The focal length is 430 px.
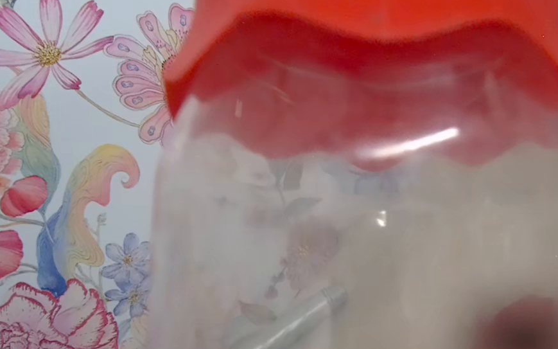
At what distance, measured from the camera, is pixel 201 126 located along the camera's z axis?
8.0cm

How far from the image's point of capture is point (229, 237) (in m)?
0.077

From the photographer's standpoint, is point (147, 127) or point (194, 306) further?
point (147, 127)

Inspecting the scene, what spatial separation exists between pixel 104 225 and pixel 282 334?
1.465 feet

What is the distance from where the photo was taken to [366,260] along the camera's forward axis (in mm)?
63

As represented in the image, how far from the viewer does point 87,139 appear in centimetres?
46.8

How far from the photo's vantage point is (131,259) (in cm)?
48.6

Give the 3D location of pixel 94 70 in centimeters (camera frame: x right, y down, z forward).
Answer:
(-16.6, -8.7, 47.0)

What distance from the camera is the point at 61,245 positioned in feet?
1.508

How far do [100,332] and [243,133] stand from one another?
46.0 centimetres

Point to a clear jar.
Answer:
(363,267)

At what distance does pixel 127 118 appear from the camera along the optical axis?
484 mm

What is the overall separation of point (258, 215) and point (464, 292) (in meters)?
0.036

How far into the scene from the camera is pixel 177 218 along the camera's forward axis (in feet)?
0.318

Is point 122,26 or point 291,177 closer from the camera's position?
point 291,177

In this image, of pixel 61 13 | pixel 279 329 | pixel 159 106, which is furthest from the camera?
pixel 159 106

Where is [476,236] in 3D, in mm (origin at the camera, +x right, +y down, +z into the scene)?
(30, 9, 60)
